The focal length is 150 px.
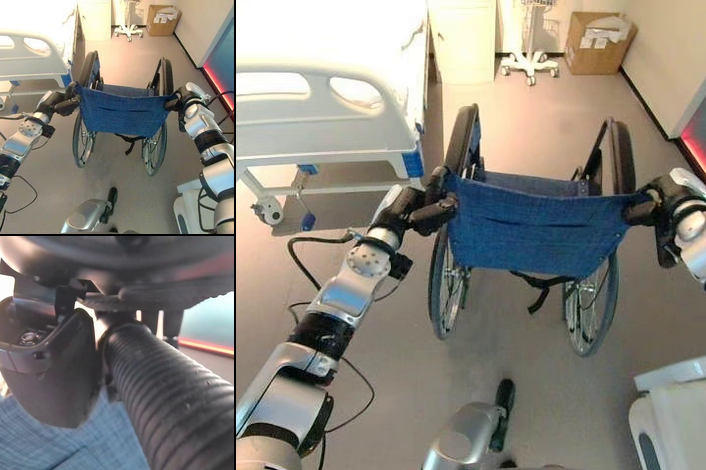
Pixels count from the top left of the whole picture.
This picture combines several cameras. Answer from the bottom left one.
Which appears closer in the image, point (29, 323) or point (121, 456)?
point (29, 323)

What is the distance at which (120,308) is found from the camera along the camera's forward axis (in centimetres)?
7.6

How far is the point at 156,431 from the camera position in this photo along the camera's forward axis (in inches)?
1.74

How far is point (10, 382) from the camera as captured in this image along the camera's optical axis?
0.220ft

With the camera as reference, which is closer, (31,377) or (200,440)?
(200,440)

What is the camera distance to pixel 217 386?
4.7 centimetres

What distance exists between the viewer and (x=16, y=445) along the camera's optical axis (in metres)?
0.109

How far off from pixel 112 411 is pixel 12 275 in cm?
13.1

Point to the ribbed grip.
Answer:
[180, 406]

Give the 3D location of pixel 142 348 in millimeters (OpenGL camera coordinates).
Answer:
(12, 2, -69)

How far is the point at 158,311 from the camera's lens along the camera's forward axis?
3.64 inches

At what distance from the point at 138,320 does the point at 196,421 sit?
0.214 ft

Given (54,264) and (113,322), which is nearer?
(54,264)

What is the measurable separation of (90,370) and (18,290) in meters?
0.045

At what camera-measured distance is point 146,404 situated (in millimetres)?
51

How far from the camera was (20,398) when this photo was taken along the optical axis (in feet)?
0.232

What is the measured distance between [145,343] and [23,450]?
0.388 ft

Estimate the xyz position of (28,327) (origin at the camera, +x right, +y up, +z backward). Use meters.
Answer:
(-0.037, 0.011, -0.066)
